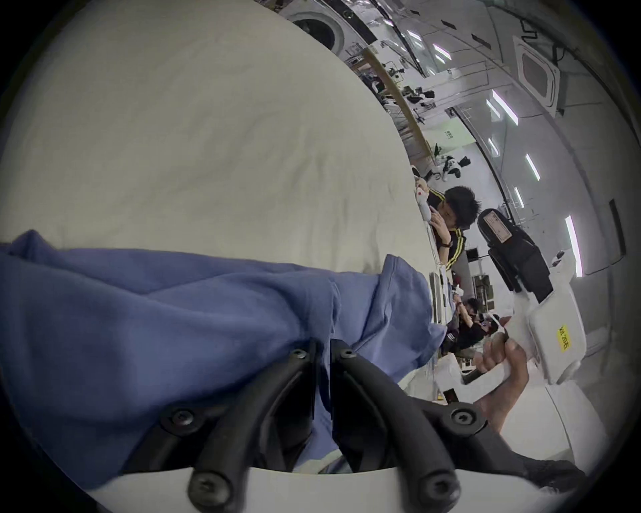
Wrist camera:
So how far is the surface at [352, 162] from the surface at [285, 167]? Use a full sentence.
The vector from the surface at [352, 162] to the surface at [285, 167] has a length of 14.5 cm.

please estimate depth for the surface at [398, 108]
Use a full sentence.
The distance between the lens and the surface at [398, 108] is 315.3 cm.

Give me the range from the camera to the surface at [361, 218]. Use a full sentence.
The surface at [361, 218] appears at a camera distance of 23.0 cm.

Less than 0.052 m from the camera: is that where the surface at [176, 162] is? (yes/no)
No

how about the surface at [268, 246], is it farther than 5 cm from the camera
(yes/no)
Yes

